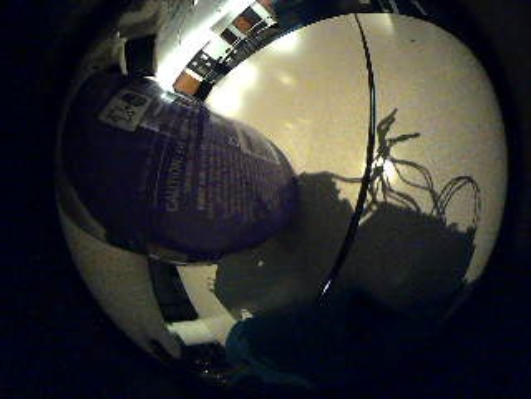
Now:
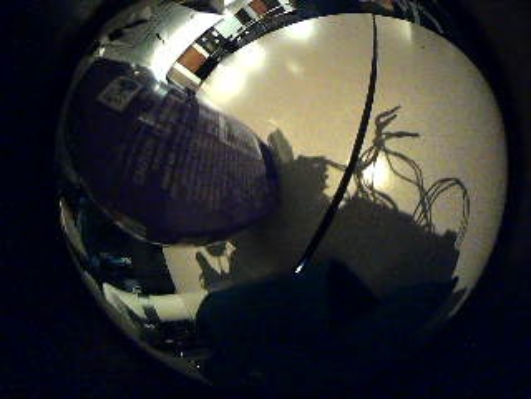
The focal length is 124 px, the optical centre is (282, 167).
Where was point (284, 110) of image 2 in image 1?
[285, 127]
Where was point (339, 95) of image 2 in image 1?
[337, 105]
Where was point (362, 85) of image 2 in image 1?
[358, 91]
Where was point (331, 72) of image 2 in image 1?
[324, 81]
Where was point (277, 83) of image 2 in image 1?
[274, 100]
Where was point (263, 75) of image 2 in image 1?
[258, 93]
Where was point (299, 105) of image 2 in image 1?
[299, 120]
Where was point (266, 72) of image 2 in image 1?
[261, 89]
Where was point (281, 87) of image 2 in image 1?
[278, 103]
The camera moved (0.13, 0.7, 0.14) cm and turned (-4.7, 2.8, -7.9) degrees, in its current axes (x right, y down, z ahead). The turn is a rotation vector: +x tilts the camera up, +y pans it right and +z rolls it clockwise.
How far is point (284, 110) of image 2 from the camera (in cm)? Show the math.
Match in image 1: (285, 127)
Lens distortion: small
Without the rotation = (285, 127) rotated by (4.7, -2.8, 7.9) degrees = (285, 116)
Shift in y = 116 - 110 = 6 px, too small to triangulate
Depth ≈ 12.0 cm
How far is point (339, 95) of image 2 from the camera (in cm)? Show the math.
Match in image 1: (337, 105)
Lens distortion: too large to triangulate
Depth ≈ 9.4 cm
